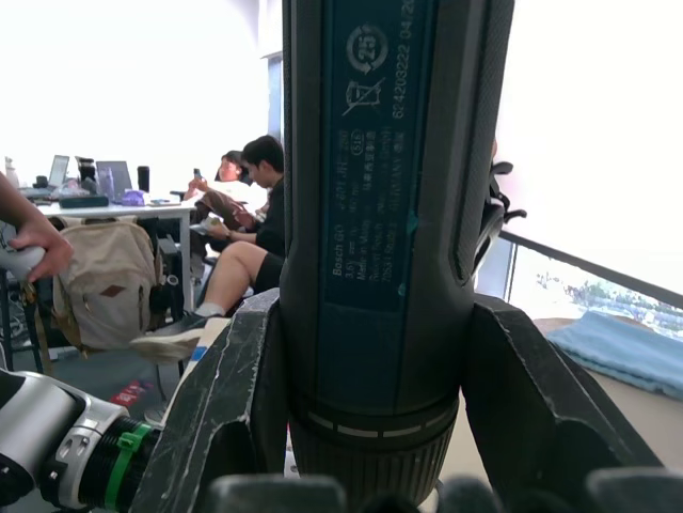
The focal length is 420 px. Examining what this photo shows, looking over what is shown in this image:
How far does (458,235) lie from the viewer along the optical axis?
2.67 inches

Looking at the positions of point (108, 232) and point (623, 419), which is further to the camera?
point (108, 232)

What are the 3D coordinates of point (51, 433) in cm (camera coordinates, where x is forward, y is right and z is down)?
(26.2, -18.6, 11.5)

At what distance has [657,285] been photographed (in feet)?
2.830

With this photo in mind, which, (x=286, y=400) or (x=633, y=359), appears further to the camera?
(x=633, y=359)

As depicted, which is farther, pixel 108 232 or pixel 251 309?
pixel 108 232

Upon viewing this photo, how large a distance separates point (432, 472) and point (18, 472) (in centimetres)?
27.5

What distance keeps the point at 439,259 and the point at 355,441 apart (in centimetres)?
4.0

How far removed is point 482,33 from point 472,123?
0.012 meters

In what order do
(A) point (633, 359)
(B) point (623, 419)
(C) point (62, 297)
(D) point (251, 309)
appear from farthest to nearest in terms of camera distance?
1. (C) point (62, 297)
2. (A) point (633, 359)
3. (D) point (251, 309)
4. (B) point (623, 419)

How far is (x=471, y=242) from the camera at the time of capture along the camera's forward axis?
0.070 m

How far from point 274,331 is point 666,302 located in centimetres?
99.6

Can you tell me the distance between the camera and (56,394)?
0.896 ft

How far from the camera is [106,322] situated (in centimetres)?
123.6

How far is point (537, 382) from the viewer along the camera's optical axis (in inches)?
2.38

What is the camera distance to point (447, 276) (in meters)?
0.069

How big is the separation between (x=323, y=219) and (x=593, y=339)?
0.704 m

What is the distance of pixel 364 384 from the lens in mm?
76

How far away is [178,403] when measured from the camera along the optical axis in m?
0.061

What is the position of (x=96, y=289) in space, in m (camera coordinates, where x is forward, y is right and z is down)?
(1.185, -0.708, 0.108)

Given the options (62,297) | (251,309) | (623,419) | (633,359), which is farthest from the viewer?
(62,297)

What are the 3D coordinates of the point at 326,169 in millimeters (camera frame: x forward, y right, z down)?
(64, -3, -12)
